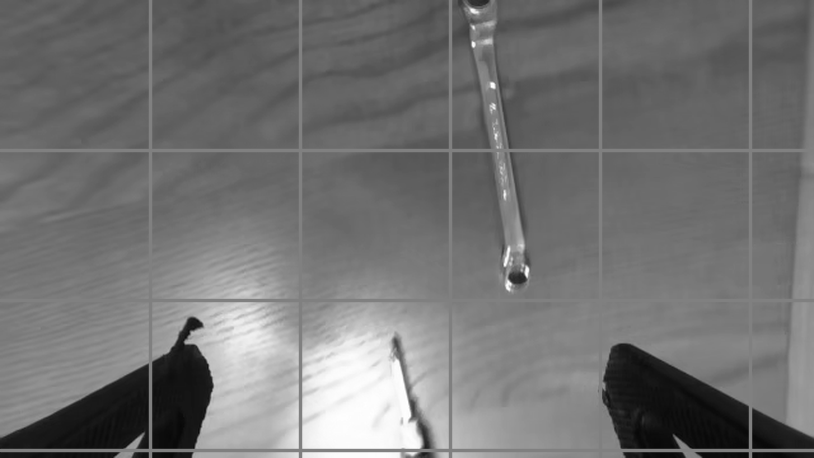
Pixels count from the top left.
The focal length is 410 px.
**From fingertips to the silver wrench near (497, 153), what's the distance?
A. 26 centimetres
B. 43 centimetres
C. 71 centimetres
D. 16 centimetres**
D

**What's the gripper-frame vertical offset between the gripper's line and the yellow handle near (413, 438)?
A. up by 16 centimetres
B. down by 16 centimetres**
B

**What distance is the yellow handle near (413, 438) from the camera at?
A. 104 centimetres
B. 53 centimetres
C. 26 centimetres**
C

